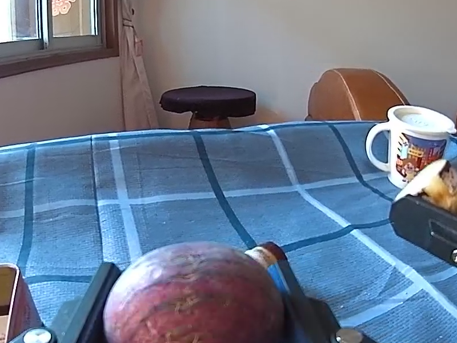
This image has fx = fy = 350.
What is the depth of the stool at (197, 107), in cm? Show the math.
Physical size ≈ 56.6 cm
Edges: (162, 108), (255, 106)
Apparent size = √((255 − 162)² + (108 − 106)²) = 93 px
Distance = focal length × physical size ÷ apparent size = 350 × 56.6 ÷ 93 = 213.0 cm
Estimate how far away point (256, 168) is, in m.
0.422
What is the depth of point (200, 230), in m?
0.330
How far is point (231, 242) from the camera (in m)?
0.313
